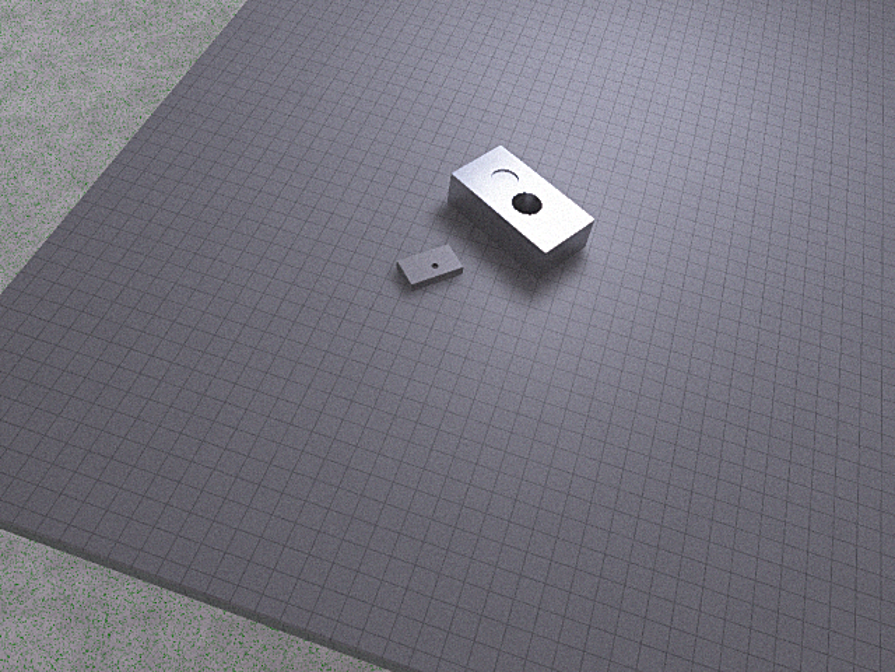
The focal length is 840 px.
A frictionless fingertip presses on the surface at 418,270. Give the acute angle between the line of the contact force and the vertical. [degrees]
0

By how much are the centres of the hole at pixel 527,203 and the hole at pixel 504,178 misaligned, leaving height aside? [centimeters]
4.7

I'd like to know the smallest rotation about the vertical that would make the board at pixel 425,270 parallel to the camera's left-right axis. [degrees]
27

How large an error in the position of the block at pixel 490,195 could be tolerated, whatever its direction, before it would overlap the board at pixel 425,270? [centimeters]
5.6

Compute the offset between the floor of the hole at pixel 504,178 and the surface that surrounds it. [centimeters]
0.5

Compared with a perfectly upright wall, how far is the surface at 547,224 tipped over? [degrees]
90

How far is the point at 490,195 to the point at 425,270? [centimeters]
12.5

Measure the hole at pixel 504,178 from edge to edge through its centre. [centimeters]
3.5

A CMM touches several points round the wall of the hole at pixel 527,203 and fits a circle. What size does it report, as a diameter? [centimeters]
3.9

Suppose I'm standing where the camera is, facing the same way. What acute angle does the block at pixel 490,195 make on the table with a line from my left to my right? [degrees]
48

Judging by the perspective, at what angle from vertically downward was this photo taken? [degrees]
36

